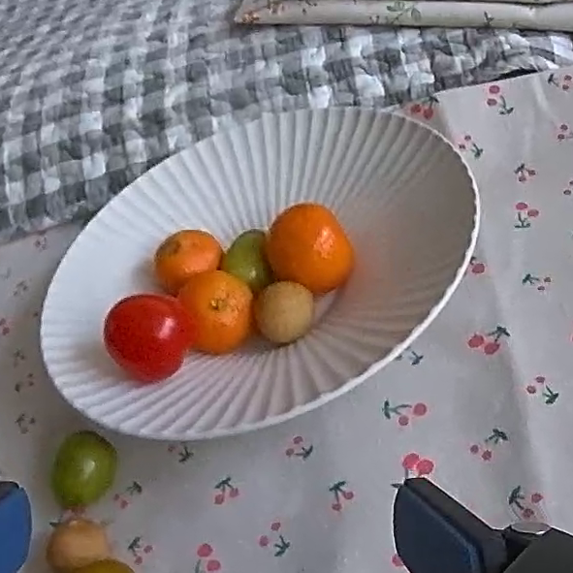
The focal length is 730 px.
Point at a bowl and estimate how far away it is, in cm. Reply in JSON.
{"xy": [397, 188], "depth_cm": 33.8}
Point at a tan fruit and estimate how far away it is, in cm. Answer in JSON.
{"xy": [285, 310], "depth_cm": 31.3}
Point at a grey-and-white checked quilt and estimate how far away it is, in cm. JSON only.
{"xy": [37, 101], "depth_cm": 50.6}
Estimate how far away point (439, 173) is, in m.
0.318
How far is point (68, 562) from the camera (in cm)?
27.6
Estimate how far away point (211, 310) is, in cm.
32.0
